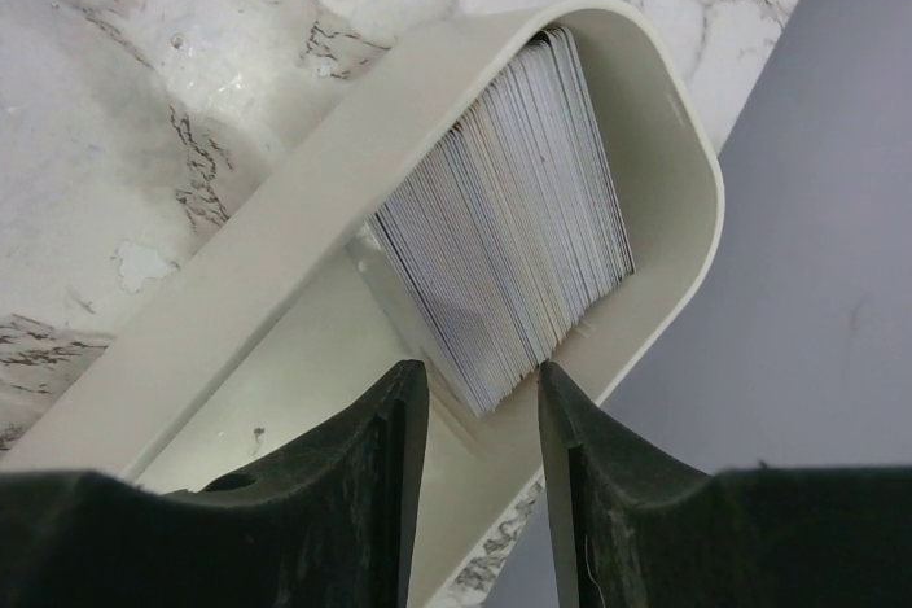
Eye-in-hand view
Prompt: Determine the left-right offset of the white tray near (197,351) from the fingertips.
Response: Close to 6.0 cm to the left.

